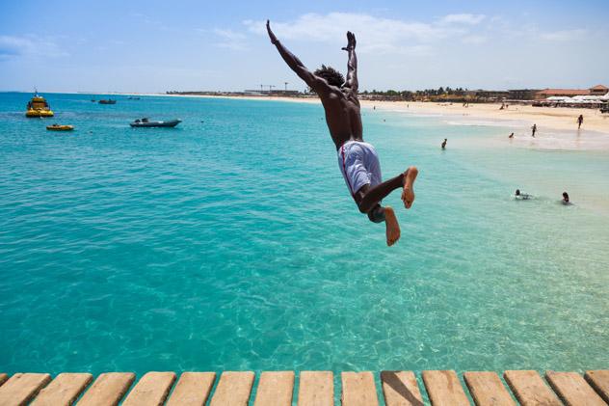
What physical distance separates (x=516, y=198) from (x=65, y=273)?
20284mm

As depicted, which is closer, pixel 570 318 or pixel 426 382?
pixel 426 382

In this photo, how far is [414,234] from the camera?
14648mm

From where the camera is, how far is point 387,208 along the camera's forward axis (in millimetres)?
4195

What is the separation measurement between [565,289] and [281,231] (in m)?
9.59

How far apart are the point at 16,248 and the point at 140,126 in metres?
46.8

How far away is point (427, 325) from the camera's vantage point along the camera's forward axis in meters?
9.02

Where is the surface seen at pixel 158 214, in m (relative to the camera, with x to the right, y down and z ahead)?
(-6.76, 0.54, 17.19)

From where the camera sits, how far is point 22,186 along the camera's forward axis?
21.9 metres

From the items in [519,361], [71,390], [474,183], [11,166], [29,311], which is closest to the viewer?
[71,390]

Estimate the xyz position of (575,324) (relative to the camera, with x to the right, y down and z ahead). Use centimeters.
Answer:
(658, 294, 899)

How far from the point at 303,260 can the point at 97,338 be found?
20.4ft

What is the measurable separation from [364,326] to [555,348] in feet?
13.8

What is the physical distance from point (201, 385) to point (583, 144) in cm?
4621

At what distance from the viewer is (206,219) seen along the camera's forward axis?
54.8 feet

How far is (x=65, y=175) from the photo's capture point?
2512cm

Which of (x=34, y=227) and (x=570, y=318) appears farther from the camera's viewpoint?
(x=34, y=227)

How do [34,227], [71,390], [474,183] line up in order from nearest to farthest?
[71,390]
[34,227]
[474,183]

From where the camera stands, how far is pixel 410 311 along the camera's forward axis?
377 inches

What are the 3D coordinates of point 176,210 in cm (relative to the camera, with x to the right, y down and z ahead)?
(-613, 37, 1781)

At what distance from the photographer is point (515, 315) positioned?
9375 millimetres

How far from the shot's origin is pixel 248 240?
46.9 ft

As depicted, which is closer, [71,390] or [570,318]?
[71,390]
